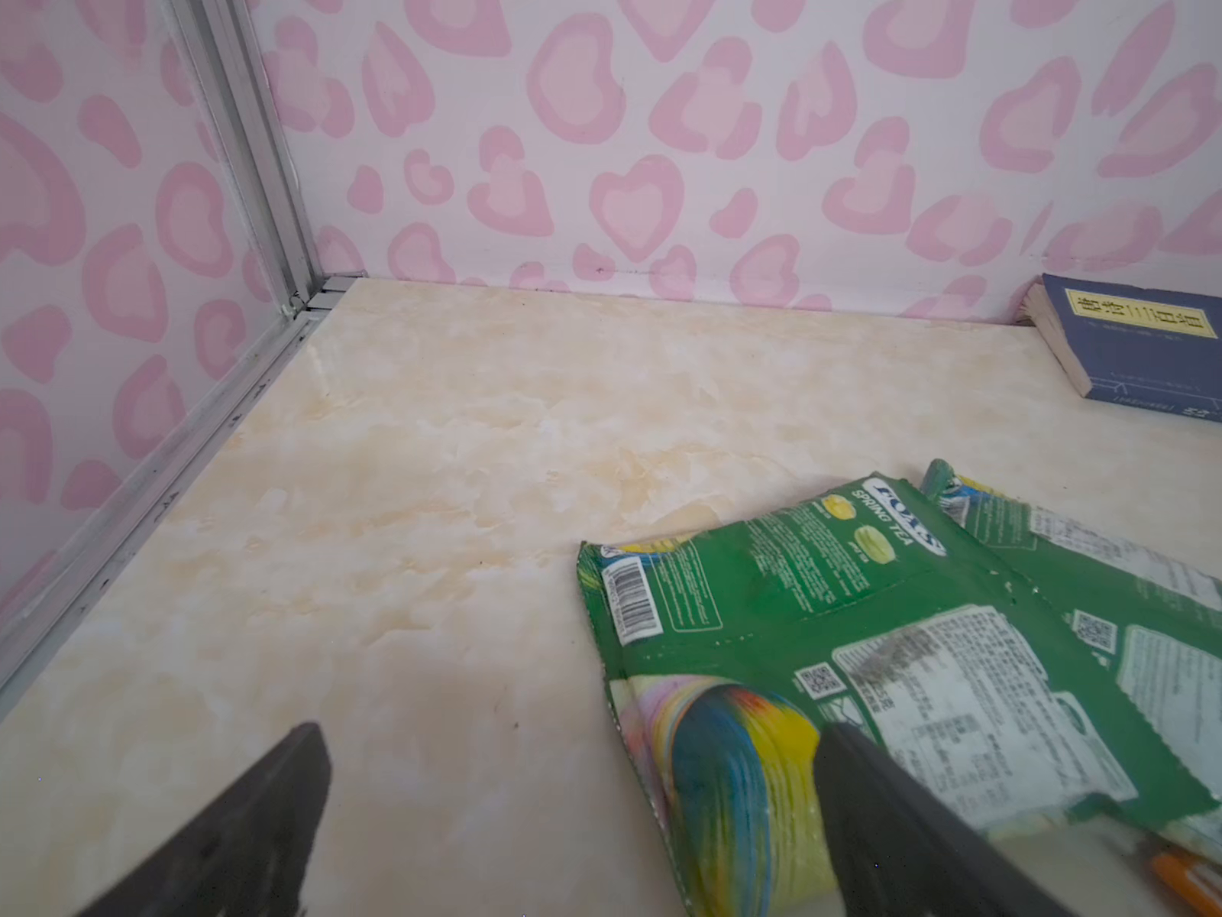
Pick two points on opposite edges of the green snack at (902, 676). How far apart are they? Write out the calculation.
Physical span ≈ 16.6 cm
Endpoints: (625, 742), (1073, 637)
Span in pixels = √((1073 - 625)² + (742 - 637)²) = 460 px
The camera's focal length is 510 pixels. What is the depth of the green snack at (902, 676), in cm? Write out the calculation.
Distance from the camera = focal length × physical span / span in pixels = 510 × 16.6 / 460 = 18.4 cm
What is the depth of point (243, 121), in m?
0.375
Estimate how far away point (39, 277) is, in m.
0.270
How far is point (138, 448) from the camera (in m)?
0.335
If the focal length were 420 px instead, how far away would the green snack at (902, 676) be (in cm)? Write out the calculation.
Distance from the camera = focal length × physical span / span in pixels = 420 × 16.6 / 460 = 15.2 cm
